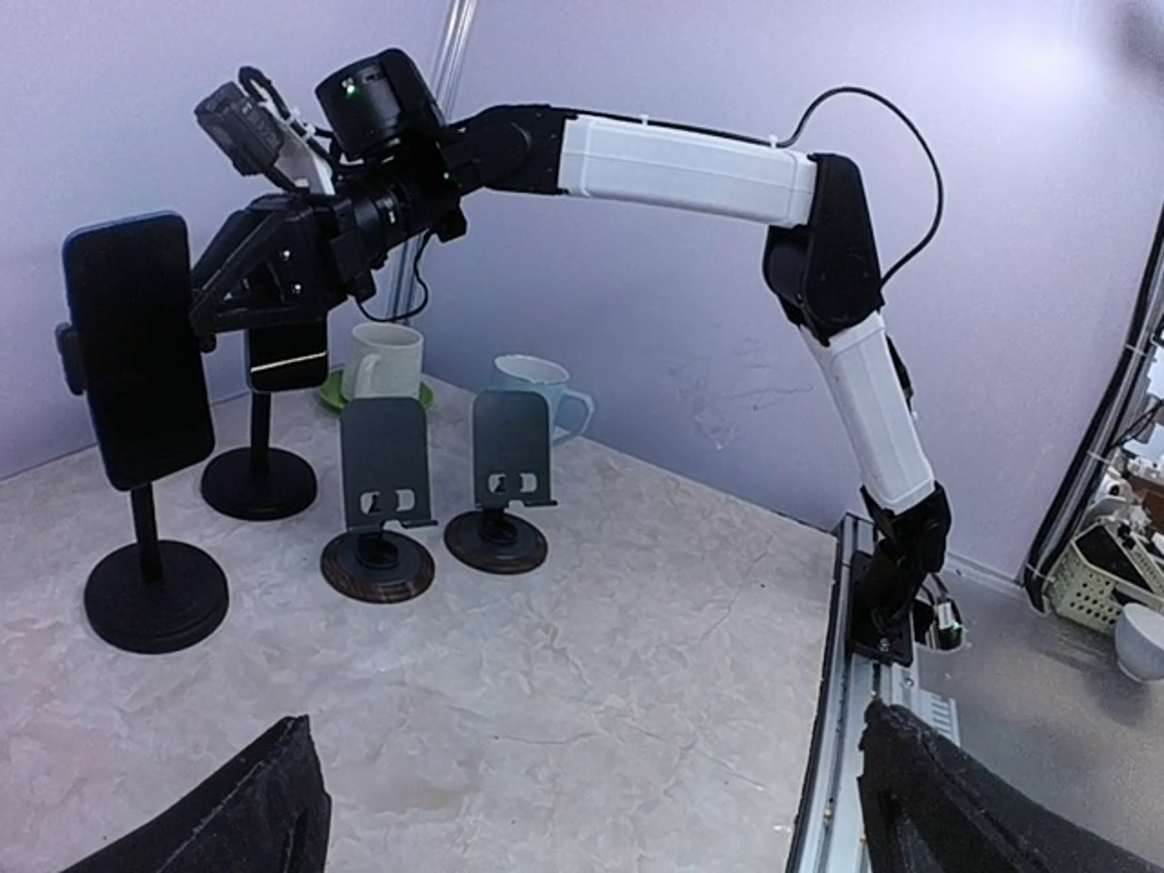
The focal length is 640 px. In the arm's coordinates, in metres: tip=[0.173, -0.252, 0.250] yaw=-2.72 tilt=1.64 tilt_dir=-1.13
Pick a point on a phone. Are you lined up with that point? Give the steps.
Phone: pixel (128, 268)
Spot straight below the gripper: below the picture
Error right in the picture ≈ -0.243 m
Error up in the picture ≈ 0.211 m
Picture right, in the arm's axes = (cos(yaw), sin(yaw)) = (cos(-2.72), sin(-2.72)) = (-0.912, -0.409)
Picture up, in the arm's axes = (-sin(yaw), cos(yaw)) = (0.409, -0.912)
Move = error right × picture right + error up × picture up = -0.243 × (-0.912, -0.409) + 0.211 × (0.409, -0.912) = (0.308, -0.093) m
Goal = tip + move = (0.173, -0.252) + (0.308, -0.093) = (0.481, -0.345) m
Length of the move = √(0.308² + (-0.093)²) = 0.322 m
Lined up (within 0.02 m)? 0.322 ≥ 0.02, so no
